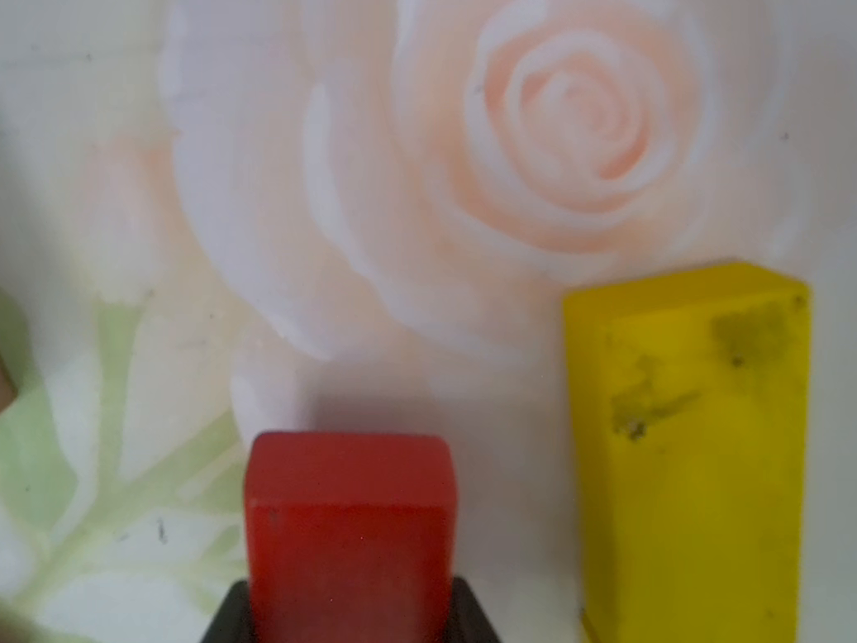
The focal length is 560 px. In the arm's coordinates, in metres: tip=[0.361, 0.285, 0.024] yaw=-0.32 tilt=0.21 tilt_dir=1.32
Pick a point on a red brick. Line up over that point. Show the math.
Red brick: pixel (349, 513)
Where the gripper would land: (350, 602)
Offset right in the picture: about 0.000 m
Offset up in the picture: about 0.025 m
Picture right, in the arm's axes = (cos(yaw), sin(yaw)) = (cos(-0.32), sin(-0.32)) = (0.949, -0.315)
Picture up, in the arm's axes = (-sin(yaw), cos(yaw)) = (0.315, 0.949)
Move = offset right * picture right + offset up * picture up = 0.000 * (0.949, -0.315) + 0.025 * (0.315, 0.949) = (0.008, 0.024) m
Goal = tip + move = (0.361, 0.285) + (0.008, 0.024) = (0.369, 0.309) m
Length of the move = sqrt(0.008^2 + 0.024^2) = 0.025 m
Lined up to begin with (within 0.02 m)? 0.025 >= 0.02, so no
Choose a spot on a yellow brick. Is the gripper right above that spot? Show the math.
Yellow brick: pixel (692, 454)
Where the gripper would land: (350, 602)
Offset right in the picture: about 0.051 m
Offset up in the picture: about 0.030 m
Picture right, in the arm's axes = (cos(yaw), sin(yaw)) = (cos(-0.32), sin(-0.32)) = (0.949, -0.315)
Picture up, in the arm's axes = (-sin(yaw), cos(yaw)) = (0.315, 0.949)
Move = offset right * picture right + offset up * picture up = 0.051 * (0.949, -0.315) + 0.030 * (0.315, 0.949) = (0.058, 0.012) m
Goal = tip + move = (0.361, 0.285) + (0.058, 0.012) = (0.419, 0.297) m
Length of the move = sqrt(0.058^2 + 0.012^2) = 0.059 m
Lined up (within 0.02 m)? 0.059 >= 0.02, so no
